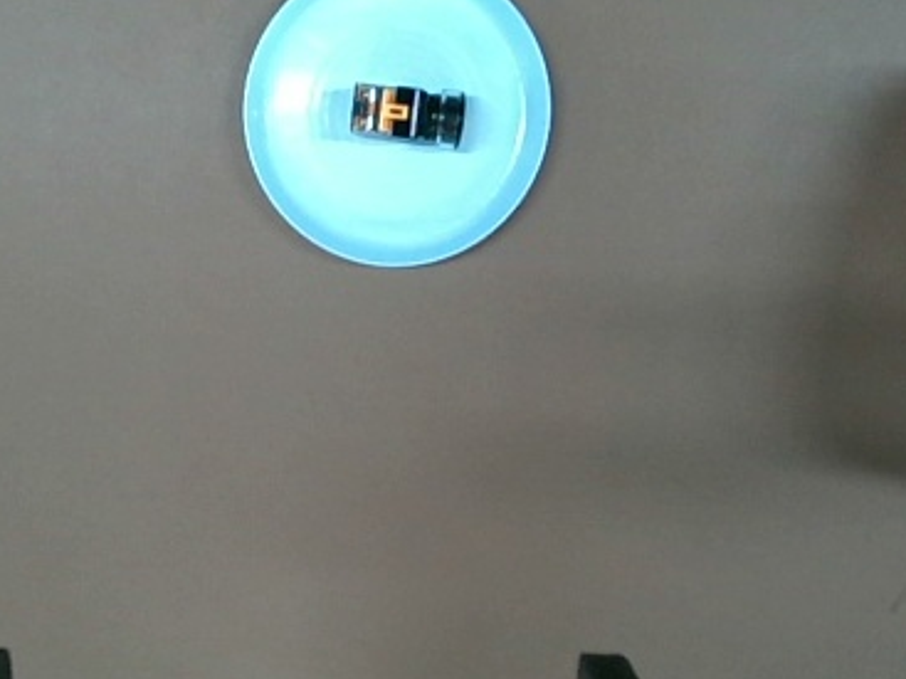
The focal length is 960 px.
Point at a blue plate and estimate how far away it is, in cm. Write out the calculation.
Location: (423, 23)
Edges: (245, 109), (549, 109)
Size in the image = 549 - 245 = 304 px
Actual size ≈ 18.5 cm
Depth = focal length * actual size / size in the image = 960 * 18.5 / 304 = 58.4 cm
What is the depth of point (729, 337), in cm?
60.5
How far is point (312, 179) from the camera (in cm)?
59.9
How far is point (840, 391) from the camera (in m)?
0.61
